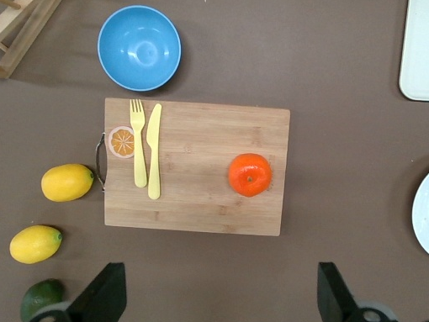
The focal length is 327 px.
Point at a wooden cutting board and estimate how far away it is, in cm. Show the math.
Pixel: (207, 201)
Edges: (107, 161), (285, 172)
Apparent size = sqrt((285 - 107)^2 + (172 - 161)^2) = 178 px
True size ≈ 32.2 cm
Distance from the camera = focal length * true size / apparent size = 327 * 32.2 / 178 = 59.2 cm
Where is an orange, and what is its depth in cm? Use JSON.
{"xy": [249, 175], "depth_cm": 53.6}
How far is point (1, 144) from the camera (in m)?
0.590
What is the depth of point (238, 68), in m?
0.578
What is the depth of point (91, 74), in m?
0.575
